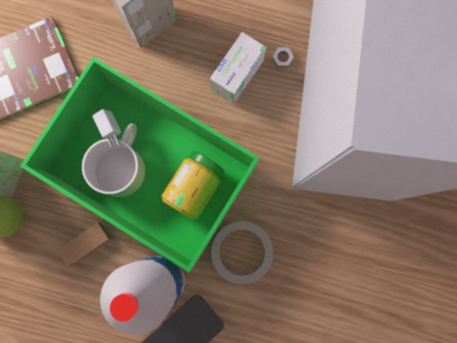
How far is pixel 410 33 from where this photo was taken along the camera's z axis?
1.612 ft

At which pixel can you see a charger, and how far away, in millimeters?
(107, 126), 811 millimeters

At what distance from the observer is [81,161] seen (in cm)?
91.1

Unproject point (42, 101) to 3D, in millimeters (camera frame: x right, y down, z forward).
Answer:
(-326, -123, 923)

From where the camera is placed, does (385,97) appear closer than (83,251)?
Yes

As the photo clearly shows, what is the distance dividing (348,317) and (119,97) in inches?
21.43

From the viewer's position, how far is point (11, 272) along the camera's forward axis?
2.927ft

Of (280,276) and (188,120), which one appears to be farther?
(280,276)

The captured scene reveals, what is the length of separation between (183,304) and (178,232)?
0.395ft

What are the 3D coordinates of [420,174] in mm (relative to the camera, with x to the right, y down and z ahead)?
(208, 3, 570)

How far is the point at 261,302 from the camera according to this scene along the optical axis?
2.913 feet

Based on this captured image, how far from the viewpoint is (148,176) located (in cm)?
90.9

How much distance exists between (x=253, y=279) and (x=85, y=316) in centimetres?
29.0

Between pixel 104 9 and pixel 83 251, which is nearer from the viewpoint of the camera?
pixel 83 251

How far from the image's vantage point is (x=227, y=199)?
904mm

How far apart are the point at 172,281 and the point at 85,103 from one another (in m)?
0.34

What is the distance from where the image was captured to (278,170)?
91.3cm

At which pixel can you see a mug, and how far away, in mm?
[114, 166], 906 mm

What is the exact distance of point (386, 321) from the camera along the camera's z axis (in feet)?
2.90
